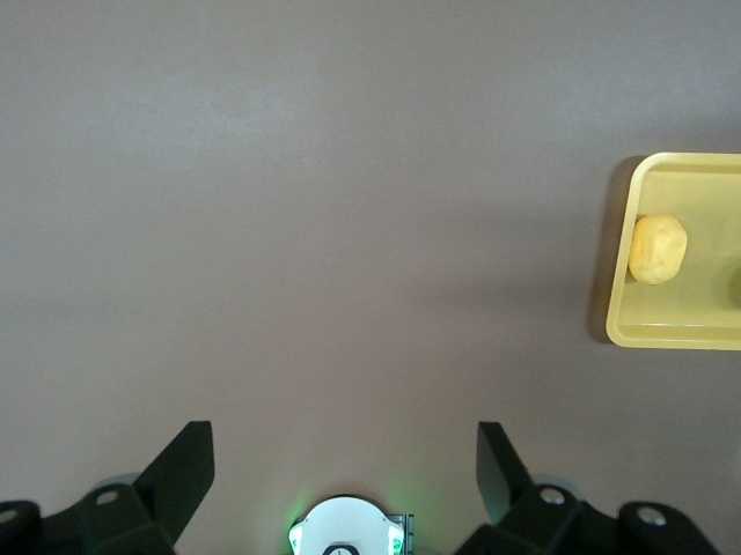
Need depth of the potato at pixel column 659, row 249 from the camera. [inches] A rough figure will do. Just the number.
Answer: 22
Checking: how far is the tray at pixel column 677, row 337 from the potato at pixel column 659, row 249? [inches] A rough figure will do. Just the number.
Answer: 6
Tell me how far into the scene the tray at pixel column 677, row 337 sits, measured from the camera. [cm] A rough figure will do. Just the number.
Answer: 62
